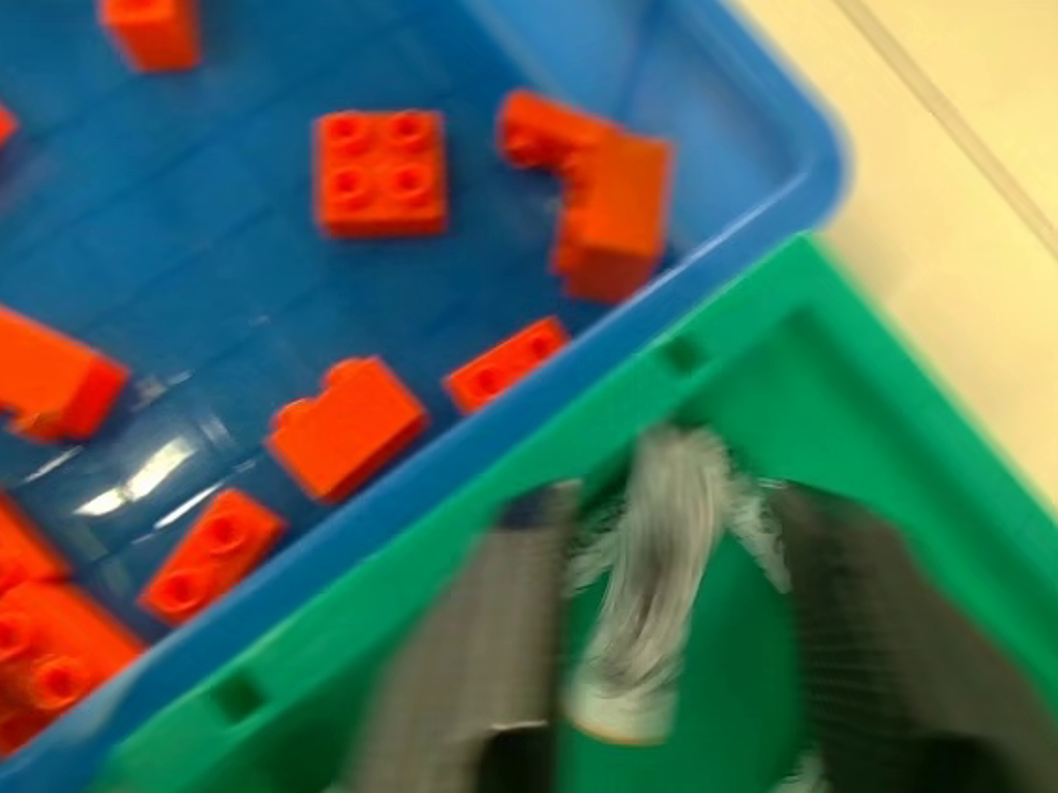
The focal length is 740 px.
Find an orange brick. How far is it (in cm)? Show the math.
Location: (510, 359)
Edges: (454, 398), (562, 330)
Size in the image = √((562 - 454)² + (398 - 330)²) = 128 px
Actual size ≈ 3.1 cm
Distance = focal length · actual size / size in the image = 740 · 3.1 / 128 = 17.9 cm
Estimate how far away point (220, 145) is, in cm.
20.2
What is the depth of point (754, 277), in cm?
13.1
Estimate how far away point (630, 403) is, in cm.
12.5
